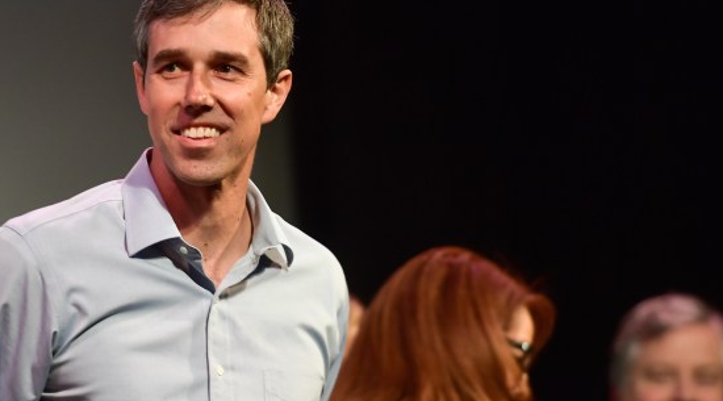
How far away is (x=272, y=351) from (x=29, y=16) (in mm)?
2714

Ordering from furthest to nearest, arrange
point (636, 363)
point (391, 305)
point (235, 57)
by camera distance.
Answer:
point (391, 305)
point (235, 57)
point (636, 363)

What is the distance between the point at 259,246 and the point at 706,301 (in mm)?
3102

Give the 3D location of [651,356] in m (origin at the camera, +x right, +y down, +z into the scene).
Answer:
(0.42, 0.22, 3.78)

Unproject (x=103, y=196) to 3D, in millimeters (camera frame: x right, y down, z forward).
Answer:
(-448, -7, 4542)

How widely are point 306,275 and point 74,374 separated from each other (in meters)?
0.78

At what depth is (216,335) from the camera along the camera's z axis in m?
4.39

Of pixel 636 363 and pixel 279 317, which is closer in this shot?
pixel 636 363

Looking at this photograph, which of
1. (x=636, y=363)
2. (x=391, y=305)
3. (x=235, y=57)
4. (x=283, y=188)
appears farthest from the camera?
(x=283, y=188)

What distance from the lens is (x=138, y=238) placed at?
14.3ft

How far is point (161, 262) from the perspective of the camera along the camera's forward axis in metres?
4.40

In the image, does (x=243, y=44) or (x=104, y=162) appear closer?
(x=243, y=44)

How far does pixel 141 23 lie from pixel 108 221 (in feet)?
1.25

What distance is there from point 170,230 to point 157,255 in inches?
2.5

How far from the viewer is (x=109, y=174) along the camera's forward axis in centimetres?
724

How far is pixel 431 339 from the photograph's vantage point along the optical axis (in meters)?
6.02

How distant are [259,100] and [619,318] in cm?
325

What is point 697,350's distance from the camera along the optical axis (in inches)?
150

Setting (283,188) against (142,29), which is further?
(283,188)

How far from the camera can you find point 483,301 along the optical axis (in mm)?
6117

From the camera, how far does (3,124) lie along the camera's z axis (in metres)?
6.91

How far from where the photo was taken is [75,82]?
23.5ft

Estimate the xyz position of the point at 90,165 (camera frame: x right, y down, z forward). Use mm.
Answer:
(-743, -97, 7172)
